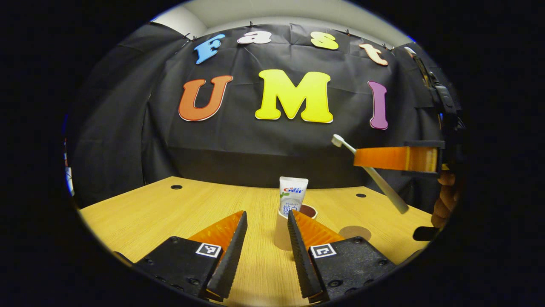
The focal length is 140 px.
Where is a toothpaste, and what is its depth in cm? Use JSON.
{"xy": [292, 184], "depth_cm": 19.3}
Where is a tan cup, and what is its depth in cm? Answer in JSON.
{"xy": [282, 242], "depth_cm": 19.3}
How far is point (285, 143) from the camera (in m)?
0.508
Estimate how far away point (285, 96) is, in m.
0.497
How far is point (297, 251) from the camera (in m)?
0.073
